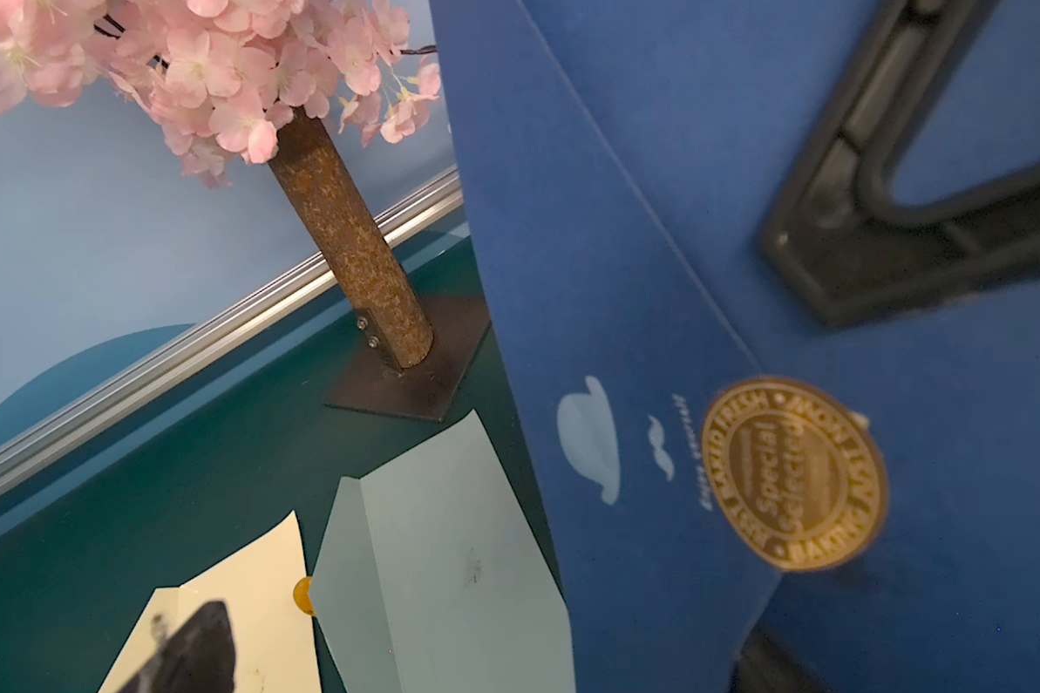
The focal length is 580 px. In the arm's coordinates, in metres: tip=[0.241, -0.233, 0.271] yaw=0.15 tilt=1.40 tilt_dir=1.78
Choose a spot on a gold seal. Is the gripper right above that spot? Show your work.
Gold seal: pixel (795, 477)
Spot straight below the gripper: below the image
Error right in the image ≈ 0.050 m
Error up in the image ≈ -0.003 m
Image right, in the arm's axes = (cos(yaw), sin(yaw)) = (cos(0.15), sin(0.15)) = (0.989, 0.149)
Image up, in the arm's axes = (-sin(yaw), cos(yaw)) = (-0.149, 0.989)
Move = error right × image right + error up × image up = 0.050 × (0.989, 0.149) + (-0.003) × (-0.149, 0.989) = (0.050, 0.004) m
Goal = tip + move = (0.241, -0.233) + (0.050, 0.004) = (0.291, -0.229) m
Distance to move = √(0.050² + 0.004²) = 0.050 m
Lined up (within 0.02 m)? 0.050 ≥ 0.02, so no
